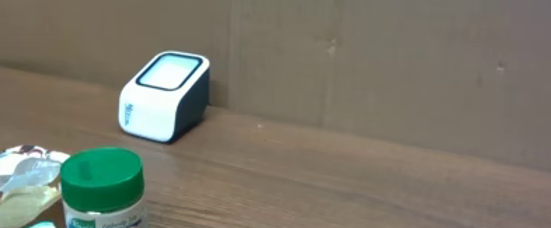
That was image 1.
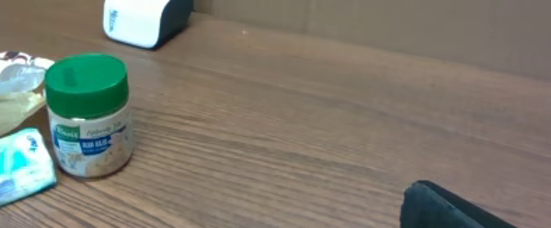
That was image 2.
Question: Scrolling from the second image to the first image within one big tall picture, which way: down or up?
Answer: up

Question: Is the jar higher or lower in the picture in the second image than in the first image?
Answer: higher

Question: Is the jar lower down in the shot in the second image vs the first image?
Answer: no

